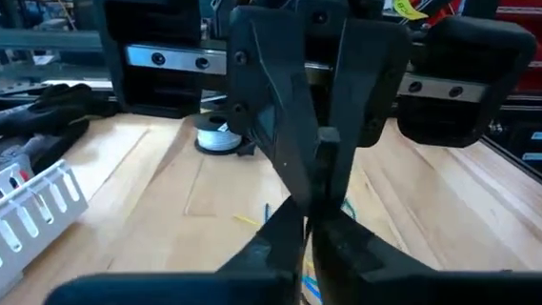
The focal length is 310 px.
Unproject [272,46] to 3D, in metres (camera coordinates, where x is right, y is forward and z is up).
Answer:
(0.001, 0.119, 0.041)

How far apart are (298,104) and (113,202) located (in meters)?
0.256

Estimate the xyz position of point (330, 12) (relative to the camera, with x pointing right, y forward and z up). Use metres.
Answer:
(0.025, 0.130, 0.059)

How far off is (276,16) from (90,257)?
0.227 m

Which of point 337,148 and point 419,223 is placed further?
point 419,223

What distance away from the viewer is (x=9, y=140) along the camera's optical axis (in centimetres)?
36.8

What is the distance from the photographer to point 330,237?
75 millimetres

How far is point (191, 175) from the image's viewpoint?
1.135 ft

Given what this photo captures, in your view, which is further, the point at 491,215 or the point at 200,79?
the point at 491,215

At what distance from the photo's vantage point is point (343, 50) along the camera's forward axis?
0.122m

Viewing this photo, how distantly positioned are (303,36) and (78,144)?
0.389 m

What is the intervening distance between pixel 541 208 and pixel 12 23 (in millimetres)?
3988

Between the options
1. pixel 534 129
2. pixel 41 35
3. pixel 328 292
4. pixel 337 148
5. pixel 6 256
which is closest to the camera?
pixel 328 292

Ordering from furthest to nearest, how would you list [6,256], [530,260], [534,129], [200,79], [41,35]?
[41,35] → [534,129] → [530,260] → [6,256] → [200,79]

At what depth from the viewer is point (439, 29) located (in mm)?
134

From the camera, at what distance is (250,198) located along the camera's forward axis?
1.027 ft

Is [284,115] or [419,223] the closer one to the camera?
[284,115]

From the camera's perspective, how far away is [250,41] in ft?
0.400

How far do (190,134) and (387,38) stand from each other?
0.358m

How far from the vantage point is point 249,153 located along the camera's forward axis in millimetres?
391

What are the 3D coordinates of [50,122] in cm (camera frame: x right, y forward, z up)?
(-27.4, 38.8, 3.7)

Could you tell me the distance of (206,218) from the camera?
0.282 m

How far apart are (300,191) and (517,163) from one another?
0.445 m
